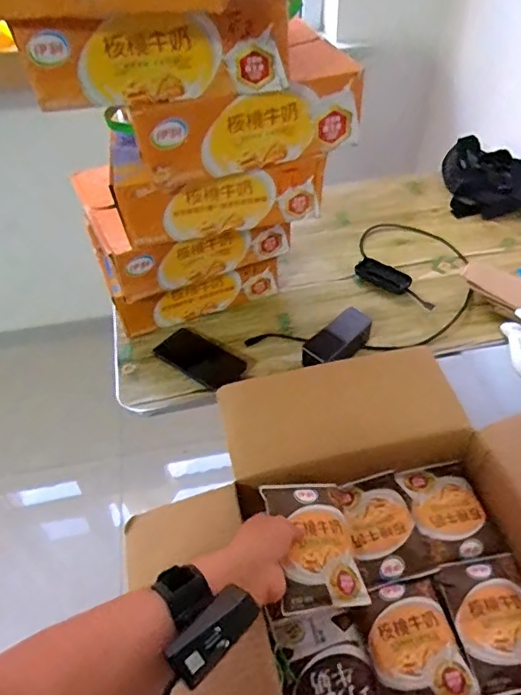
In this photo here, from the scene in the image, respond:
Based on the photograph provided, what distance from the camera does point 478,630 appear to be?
0.548m

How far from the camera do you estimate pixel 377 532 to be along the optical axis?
2.056 feet

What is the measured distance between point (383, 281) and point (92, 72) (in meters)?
0.635

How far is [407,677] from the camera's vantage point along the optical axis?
0.522m

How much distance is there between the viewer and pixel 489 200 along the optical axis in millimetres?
1198

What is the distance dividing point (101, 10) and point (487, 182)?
0.951 meters

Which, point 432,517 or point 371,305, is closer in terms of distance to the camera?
point 432,517

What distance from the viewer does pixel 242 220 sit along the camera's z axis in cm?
81.5

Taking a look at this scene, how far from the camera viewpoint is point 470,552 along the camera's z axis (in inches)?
23.93

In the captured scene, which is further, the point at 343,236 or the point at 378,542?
the point at 343,236

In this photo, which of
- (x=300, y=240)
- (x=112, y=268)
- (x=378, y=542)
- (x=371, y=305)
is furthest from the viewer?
(x=300, y=240)

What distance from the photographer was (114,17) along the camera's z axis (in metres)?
0.562

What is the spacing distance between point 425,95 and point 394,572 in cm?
140.4

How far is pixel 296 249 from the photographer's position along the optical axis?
1.107 meters

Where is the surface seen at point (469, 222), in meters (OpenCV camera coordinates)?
(0.478, -0.285, 1.199)

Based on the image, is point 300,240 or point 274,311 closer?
point 274,311

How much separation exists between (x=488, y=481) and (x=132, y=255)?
58.9cm

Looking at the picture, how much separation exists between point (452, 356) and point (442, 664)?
1.614 ft

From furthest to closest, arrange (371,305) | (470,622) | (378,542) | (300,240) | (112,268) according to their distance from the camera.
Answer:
(300,240), (371,305), (112,268), (378,542), (470,622)

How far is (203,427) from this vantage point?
5.906 ft

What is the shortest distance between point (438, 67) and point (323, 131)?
100.2 cm

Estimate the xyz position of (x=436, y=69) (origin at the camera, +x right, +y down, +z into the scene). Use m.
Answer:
(0.500, -0.789, 1.491)

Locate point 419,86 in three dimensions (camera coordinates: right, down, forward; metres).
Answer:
(0.464, -0.759, 1.529)
